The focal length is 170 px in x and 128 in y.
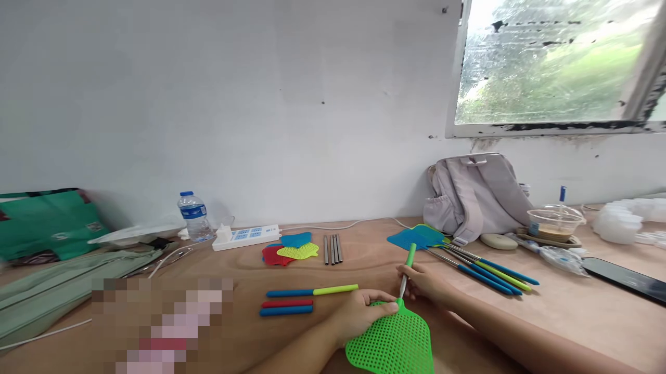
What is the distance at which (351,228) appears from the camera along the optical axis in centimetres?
63.0

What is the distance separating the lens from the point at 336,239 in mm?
553

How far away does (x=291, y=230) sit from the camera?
24.81 inches

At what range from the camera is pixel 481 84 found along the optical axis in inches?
218.82

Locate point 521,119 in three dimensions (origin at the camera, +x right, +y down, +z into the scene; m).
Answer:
(0.798, -0.400, 0.722)

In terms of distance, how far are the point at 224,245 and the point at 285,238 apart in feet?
0.597

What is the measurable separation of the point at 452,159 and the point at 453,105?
28.9 centimetres

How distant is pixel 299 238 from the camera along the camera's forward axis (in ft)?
1.864

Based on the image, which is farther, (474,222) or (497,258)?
(474,222)

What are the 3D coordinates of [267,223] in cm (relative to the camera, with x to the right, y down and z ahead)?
(-28.6, 18.6, 67.1)

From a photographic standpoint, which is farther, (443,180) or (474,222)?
(443,180)

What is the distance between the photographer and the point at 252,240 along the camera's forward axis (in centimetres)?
54.8

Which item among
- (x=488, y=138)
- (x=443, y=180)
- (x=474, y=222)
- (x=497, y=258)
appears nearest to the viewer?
(x=497, y=258)

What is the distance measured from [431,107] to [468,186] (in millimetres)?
412

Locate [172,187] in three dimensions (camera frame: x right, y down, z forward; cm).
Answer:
(-65.2, -0.8, 65.6)

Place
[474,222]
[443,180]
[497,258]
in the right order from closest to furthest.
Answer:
[497,258]
[474,222]
[443,180]

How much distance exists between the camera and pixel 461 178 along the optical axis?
23.04 inches

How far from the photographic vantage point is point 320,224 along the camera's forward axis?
66.9cm

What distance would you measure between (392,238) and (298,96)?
700 mm

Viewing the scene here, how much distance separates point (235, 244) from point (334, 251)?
0.324 m

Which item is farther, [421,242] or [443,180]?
[443,180]

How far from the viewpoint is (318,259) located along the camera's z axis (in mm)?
453

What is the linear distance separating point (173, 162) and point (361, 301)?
0.830 metres
